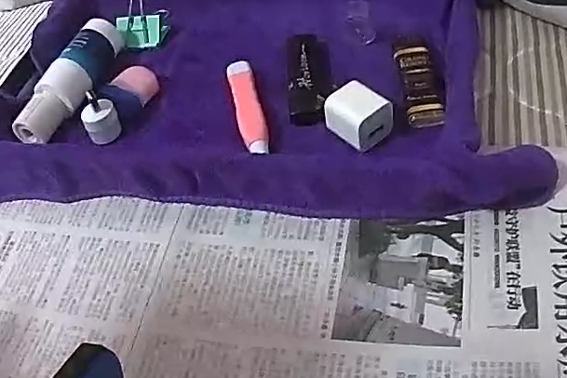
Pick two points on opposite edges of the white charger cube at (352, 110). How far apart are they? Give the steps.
Actual size: about 4.1 cm
Endpoints: (329, 95), (388, 135)
Apparent size = sqrt((388 - 329)^2 + (135 - 95)^2) = 71 px
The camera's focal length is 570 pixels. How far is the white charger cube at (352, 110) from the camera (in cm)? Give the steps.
Distance from the camera = focal length * actual size / apparent size = 570 * 4.1 / 71 = 32.9 cm
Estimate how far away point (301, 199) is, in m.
0.30
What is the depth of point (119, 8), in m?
0.44
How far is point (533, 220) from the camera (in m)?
0.29
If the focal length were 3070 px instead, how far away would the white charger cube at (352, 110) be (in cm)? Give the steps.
Distance from the camera = focal length * actual size / apparent size = 3070 * 4.1 / 71 = 177.3 cm
